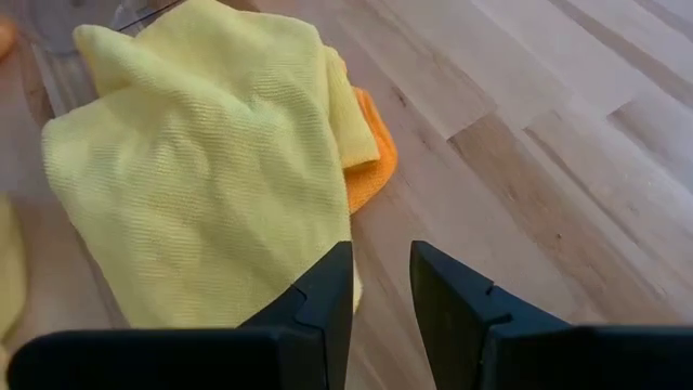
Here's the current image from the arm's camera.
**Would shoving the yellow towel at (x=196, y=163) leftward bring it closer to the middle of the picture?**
no

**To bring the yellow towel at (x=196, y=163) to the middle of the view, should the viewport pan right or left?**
left

